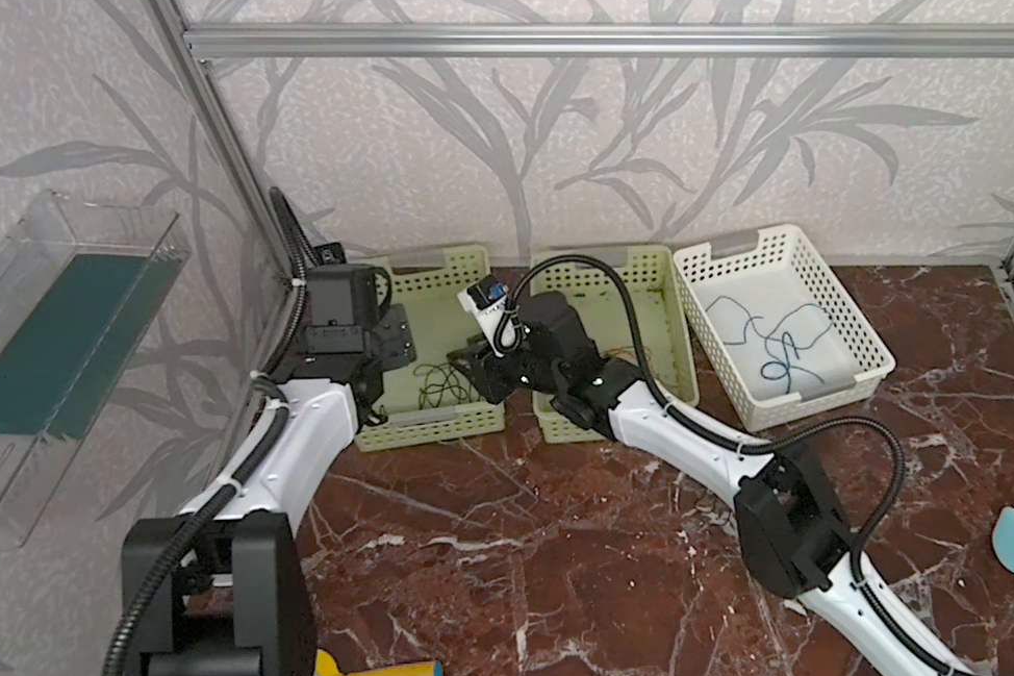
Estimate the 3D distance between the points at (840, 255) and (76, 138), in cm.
105.1
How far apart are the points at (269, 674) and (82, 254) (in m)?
0.586
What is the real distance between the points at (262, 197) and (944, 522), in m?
1.051
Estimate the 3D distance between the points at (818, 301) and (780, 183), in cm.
19.0
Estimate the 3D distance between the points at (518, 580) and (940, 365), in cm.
66.8
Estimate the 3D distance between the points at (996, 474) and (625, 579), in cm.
50.8
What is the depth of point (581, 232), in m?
1.237
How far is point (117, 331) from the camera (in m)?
0.669
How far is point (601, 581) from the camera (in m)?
0.906
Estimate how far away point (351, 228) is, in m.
1.228
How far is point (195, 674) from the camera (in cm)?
45.4
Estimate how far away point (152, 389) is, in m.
0.940
